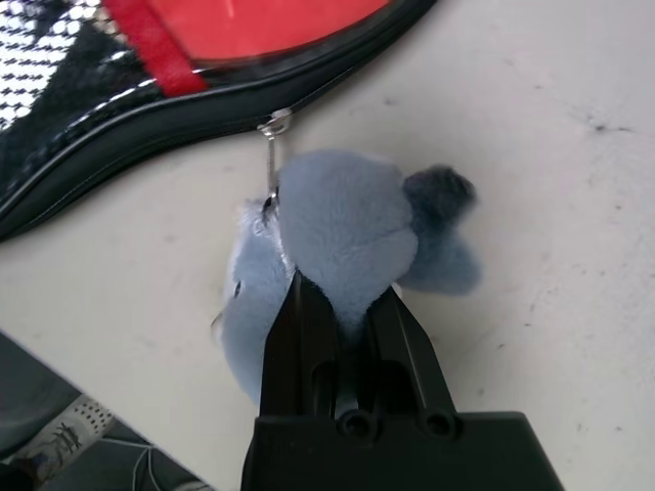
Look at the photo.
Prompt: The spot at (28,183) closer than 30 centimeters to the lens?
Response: yes

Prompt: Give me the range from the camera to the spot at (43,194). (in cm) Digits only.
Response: 15.6

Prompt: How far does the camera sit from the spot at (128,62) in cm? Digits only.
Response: 14.6

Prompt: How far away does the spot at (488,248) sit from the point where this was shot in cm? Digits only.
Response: 18.6

